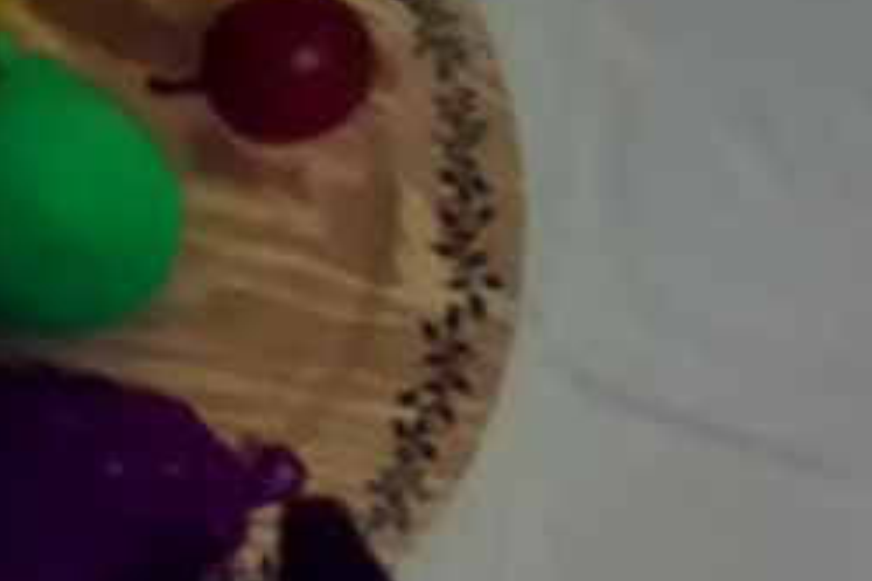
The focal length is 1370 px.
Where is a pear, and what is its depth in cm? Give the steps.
Position in the image: (54, 183)
Edges: (10, 327), (105, 94)
Apparent size = √((105 − 10)² + (327 − 94)²) = 252 px
Real size ≈ 6.5 cm
Depth = focal length × real size ÷ apparent size = 1370 × 6.5 ÷ 252 = 35.3 cm
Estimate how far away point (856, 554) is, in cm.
50.9
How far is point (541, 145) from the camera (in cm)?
46.3
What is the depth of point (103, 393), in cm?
34.5
